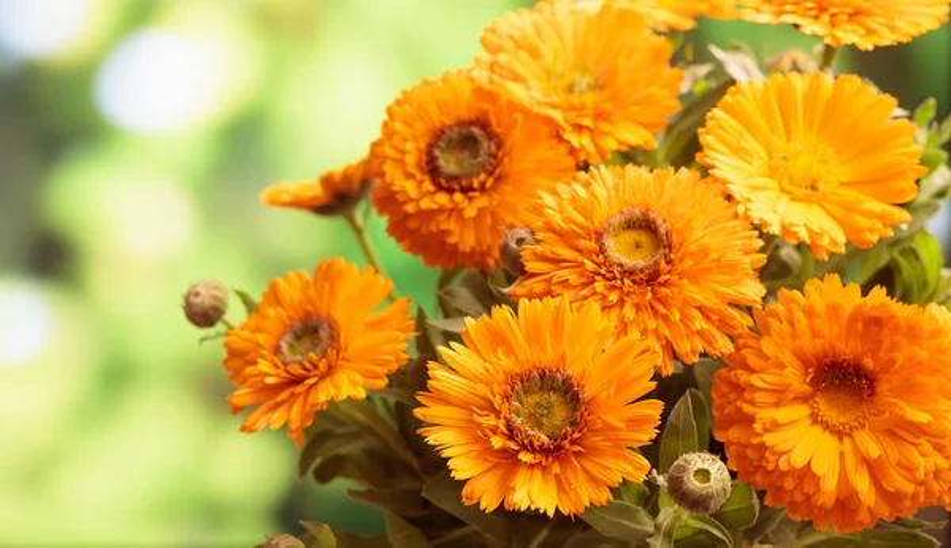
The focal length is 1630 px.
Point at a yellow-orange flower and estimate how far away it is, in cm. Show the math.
Pixel: (647, 258)
Endpoints: (536, 217), (761, 296)
Size in pixels = sqrt((761 - 536)**2 + (296 - 217)**2) = 238 px
Actual size ~ 6.0 cm
Distance from the camera = focal length * actual size / size in pixels = 1630 * 6.0 / 238 = 41.1 cm
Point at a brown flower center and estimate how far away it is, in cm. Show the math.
Pixel: (544, 409)
Endpoints: (525, 447), (561, 371)
Size in pixels = sqrt((561 - 525)**2 + (447 - 371)**2) = 84 px
Actual size ~ 2.1 cm
Distance from the camera = focal length * actual size / size in pixels = 1630 * 2.1 / 84 = 40.8 cm
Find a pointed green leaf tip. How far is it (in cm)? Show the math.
Pixel: (685, 430)
Endpoints: (664, 471), (701, 396)
Size in pixels = sqrt((701 - 664)**2 + (471 - 396)**2) = 84 px
Actual size ~ 2.1 cm
Distance from the camera = focal length * actual size / size in pixels = 1630 * 2.1 / 84 = 40.8 cm
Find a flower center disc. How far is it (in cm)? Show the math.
Pixel: (840, 396)
Endpoints: (840, 360), (842, 433)
Size in pixels = sqrt((842 - 840)**2 + (433 - 360)**2) = 73 px
Actual size ~ 1.8 cm
Distance from the camera = focal length * actual size / size in pixels = 1630 * 1.8 / 73 = 40.2 cm
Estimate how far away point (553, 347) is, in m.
0.397
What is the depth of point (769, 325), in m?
0.404
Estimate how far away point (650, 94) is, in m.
0.445
